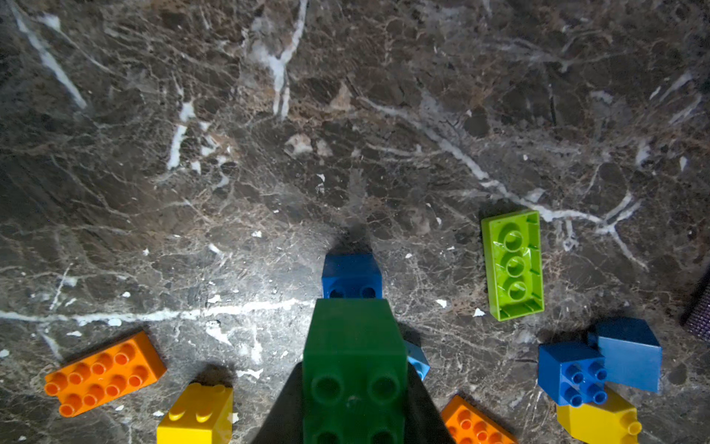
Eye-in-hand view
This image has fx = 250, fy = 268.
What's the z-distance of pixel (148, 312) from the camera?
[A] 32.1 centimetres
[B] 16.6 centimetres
B
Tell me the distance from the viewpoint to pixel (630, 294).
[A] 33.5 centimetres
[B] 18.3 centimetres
B
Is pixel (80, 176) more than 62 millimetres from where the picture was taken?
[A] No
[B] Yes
B
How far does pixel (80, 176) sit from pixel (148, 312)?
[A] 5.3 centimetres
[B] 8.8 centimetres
B
